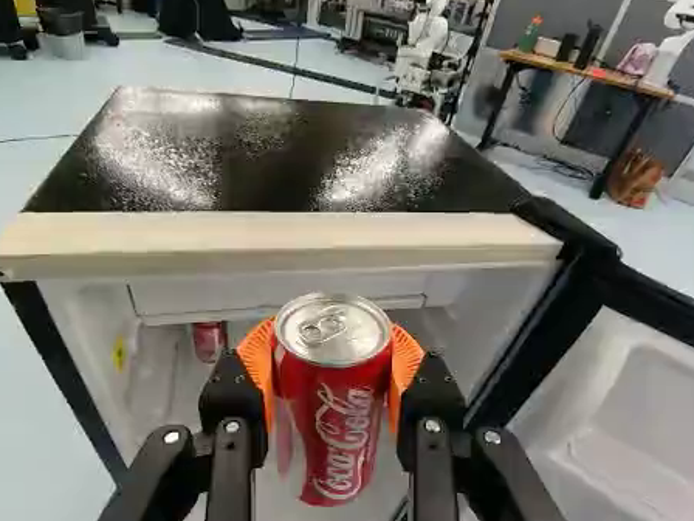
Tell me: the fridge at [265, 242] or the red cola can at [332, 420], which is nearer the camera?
the red cola can

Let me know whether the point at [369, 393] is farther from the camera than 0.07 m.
yep

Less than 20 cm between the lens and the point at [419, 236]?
nope

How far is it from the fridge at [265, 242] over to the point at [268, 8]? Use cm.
~876.8 cm

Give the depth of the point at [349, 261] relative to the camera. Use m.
~0.289 m

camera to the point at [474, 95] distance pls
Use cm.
~318.6 cm

